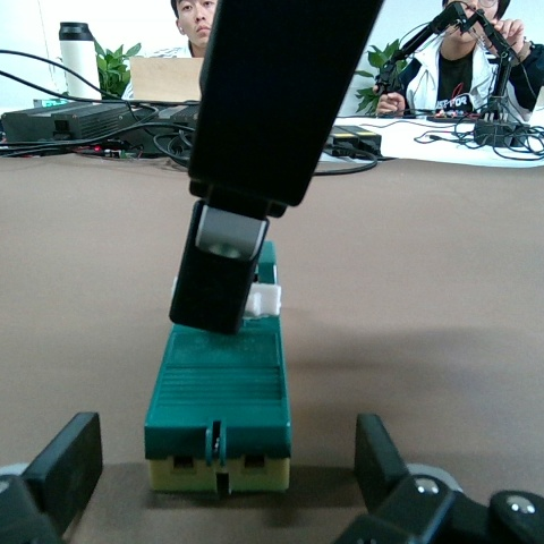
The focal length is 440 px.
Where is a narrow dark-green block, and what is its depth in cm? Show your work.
Location: (220, 391)
Endpoints: (150, 405), (288, 402)
Apparent size = sqrt((288 - 150)^2 + (405 - 402)^2) = 138 px
Actual size: about 4.3 cm
Depth = focal length * actual size / apparent size = 440 * 4.3 / 138 = 13.7 cm
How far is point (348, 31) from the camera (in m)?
0.105
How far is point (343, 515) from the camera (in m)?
0.135
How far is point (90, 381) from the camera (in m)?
0.191
